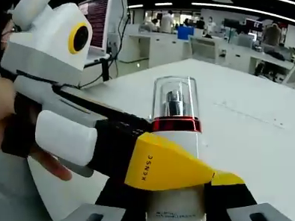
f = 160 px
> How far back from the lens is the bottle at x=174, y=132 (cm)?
about 10.4 centimeters
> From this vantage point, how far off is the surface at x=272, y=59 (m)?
about 1.793 meters
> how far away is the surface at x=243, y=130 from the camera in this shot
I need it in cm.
about 38.6 centimeters
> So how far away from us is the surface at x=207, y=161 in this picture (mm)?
about 305 millimeters
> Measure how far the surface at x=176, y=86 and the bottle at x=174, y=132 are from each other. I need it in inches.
about 1.5 inches
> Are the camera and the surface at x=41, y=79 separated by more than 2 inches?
yes
